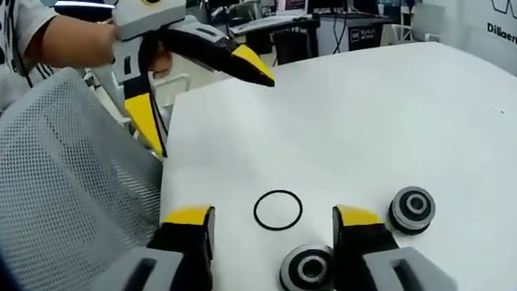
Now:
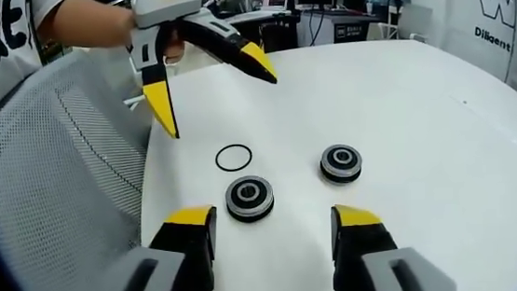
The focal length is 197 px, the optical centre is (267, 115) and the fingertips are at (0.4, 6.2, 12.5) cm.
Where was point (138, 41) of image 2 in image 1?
[120, 53]
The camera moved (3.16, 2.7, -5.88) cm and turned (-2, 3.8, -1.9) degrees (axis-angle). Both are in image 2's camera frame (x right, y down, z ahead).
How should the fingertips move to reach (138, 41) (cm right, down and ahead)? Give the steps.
Same point in image 1: (120, 53)
Lens distortion: too large to triangulate
Estimated depth ≈ 15.7 cm
Right of the camera ≈ -13.0 cm
Down from the camera ≈ -7.4 cm
Offset = (right, down, depth) - fingertips = (-13.0, -7.4, 15.7) - (0.4, 6.2, 12.5) = (-13.4, -13.6, 3.2) cm
Between the fingers? no
